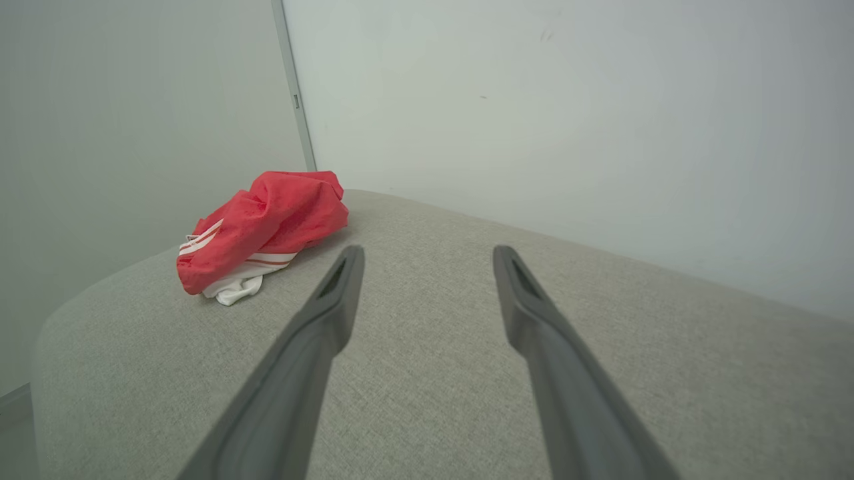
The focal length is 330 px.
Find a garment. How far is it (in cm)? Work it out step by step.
Pixel: (267, 223)
Edge pixels: (233, 196), (285, 266)
Span in the image = √((285 - 233)² + (266 - 196)²) = 87 px
Actual span ≈ 9.5 cm
Distance from the camera = focal length · actual span / span in the image = 330 · 9.5 / 87 = 36.0 cm
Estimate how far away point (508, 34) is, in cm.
52.7
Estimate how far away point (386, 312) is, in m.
0.301
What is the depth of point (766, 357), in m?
0.236
